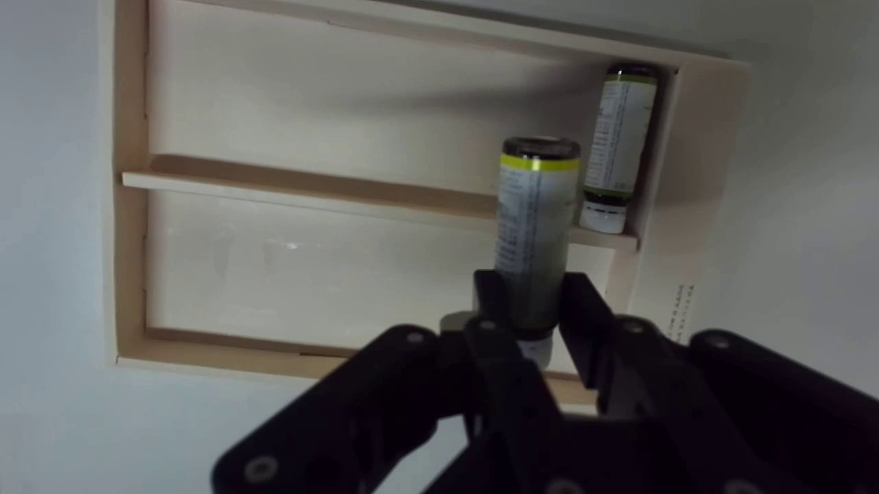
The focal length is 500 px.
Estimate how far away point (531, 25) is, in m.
0.24
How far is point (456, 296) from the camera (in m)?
0.27
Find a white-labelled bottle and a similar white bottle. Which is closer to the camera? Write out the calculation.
White-labelled bottle: at (538, 234), depth: about 15.2 cm
Similar white bottle: at (621, 134), depth: about 23.4 cm
Comparison: 15.2 < 23.4
Closer: white-labelled bottle
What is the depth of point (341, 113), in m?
0.24
